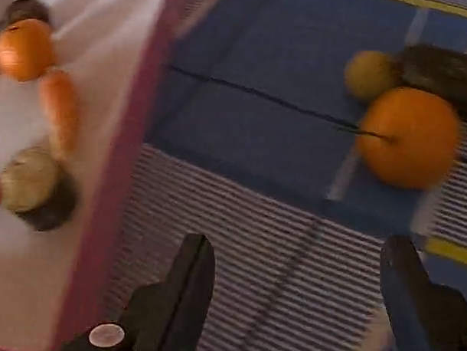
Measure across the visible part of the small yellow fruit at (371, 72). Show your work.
Physical span: about 2.6 cm
Edges: (346, 88), (393, 59)
Span in pixels = sqrt((393 - 346)^2 + (88 - 59)^2) = 55 px
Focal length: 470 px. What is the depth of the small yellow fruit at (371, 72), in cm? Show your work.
Distance from the camera = focal length * physical span / span in pixels = 470 * 2.6 / 55 = 22.2 cm
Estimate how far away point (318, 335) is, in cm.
15.5
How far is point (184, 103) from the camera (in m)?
0.24
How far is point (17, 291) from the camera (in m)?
0.17
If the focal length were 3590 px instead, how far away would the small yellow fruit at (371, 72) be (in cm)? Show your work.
Distance from the camera = focal length * physical span / span in pixels = 3590 * 2.6 / 55 = 169.7 cm
